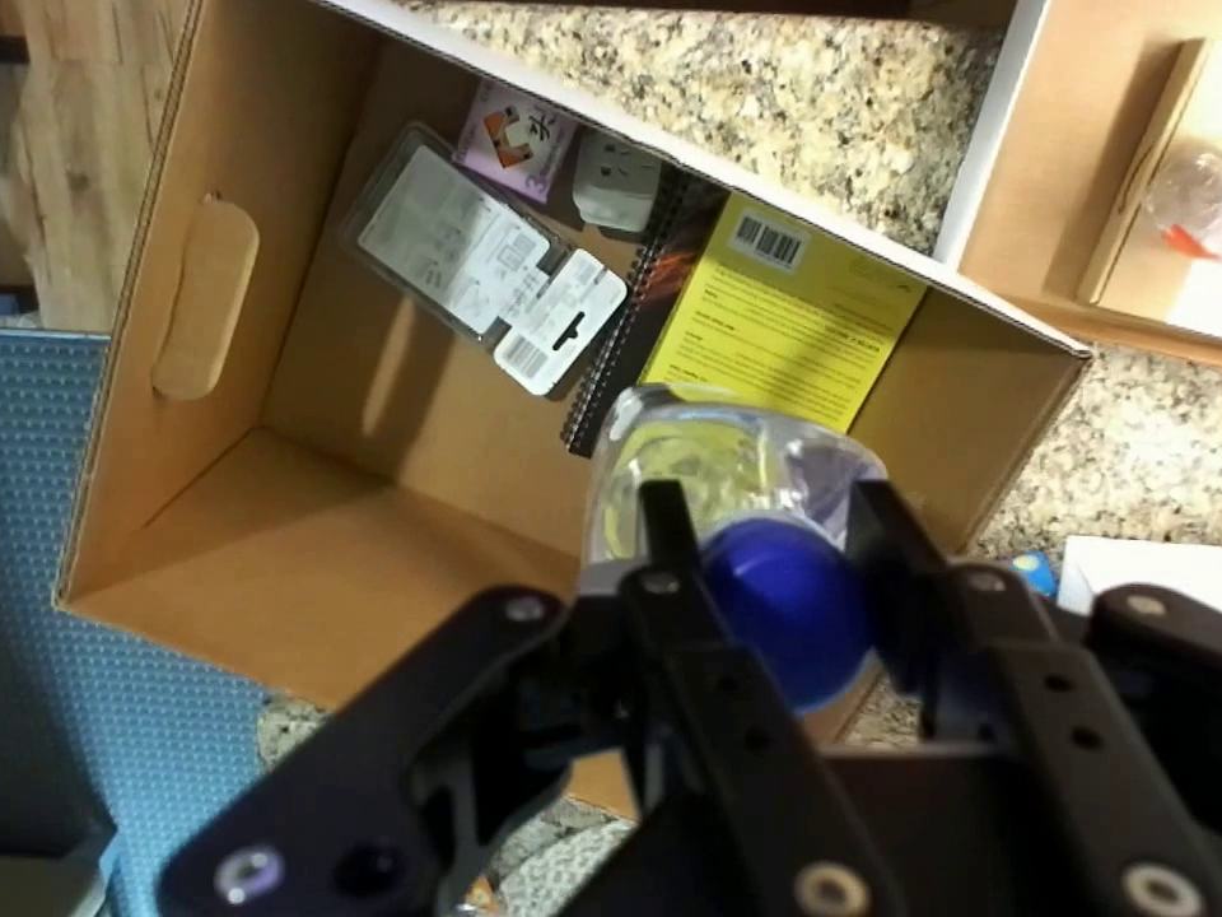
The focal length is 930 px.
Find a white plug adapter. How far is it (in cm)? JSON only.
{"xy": [620, 170], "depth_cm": 56.7}
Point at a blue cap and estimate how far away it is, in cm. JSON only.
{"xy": [784, 583], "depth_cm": 14.7}
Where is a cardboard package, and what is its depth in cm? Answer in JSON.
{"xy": [331, 479], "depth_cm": 67.3}
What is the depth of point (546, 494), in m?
0.705
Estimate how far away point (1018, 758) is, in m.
0.089
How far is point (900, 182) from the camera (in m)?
0.613
